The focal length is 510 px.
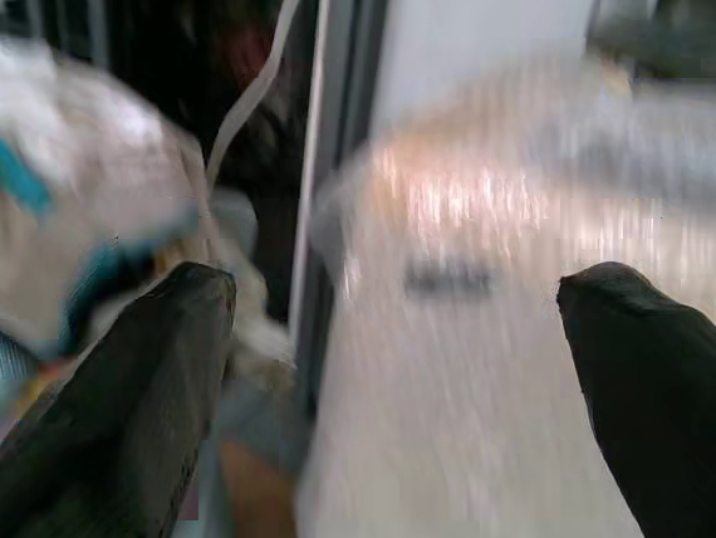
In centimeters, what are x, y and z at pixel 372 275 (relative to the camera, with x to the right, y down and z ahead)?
(0.8, 0.4, 31.2)

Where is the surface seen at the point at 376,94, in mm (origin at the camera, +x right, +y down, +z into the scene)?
(31, -306, 888)

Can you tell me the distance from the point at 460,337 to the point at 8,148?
0.352 meters

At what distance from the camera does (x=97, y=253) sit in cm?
38.8

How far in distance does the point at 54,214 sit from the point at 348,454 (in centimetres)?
27.3

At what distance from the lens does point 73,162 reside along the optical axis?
1.299ft

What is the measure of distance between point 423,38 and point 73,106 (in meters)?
0.577

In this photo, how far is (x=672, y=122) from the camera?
25.5cm

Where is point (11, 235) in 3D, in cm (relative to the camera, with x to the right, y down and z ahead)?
(-23.4, -2.3, 34.3)

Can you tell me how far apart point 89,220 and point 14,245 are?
59 mm

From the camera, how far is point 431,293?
0.284m

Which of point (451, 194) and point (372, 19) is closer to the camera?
point (451, 194)

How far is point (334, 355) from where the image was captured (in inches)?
13.77

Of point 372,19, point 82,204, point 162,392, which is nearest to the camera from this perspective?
point 162,392

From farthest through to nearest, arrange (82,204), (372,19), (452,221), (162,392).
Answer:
1. (372,19)
2. (82,204)
3. (452,221)
4. (162,392)

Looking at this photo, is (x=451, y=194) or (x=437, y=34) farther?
(x=437, y=34)

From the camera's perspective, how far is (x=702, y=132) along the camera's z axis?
0.805ft

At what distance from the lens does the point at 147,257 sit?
0.423 metres

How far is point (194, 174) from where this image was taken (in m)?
0.460

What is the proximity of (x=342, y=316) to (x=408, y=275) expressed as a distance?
6.4cm

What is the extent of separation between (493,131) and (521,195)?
56mm

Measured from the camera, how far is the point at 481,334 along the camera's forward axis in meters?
0.269
